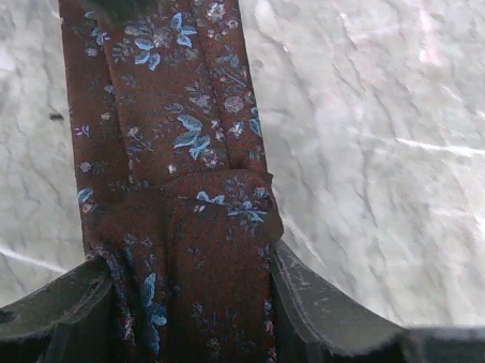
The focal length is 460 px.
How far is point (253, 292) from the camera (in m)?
0.109
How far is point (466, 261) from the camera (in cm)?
15.2
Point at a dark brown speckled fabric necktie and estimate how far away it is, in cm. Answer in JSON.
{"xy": [181, 222], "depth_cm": 12.3}
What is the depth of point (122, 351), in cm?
9.8
